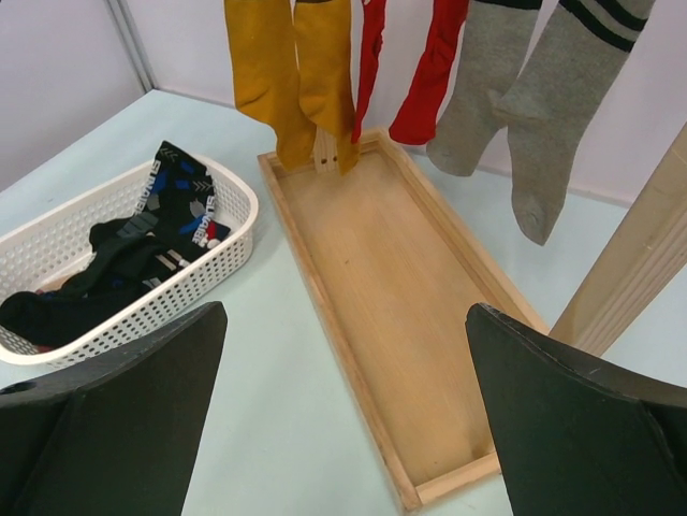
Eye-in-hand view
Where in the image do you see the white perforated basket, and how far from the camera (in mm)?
<172, 301>, 529 mm
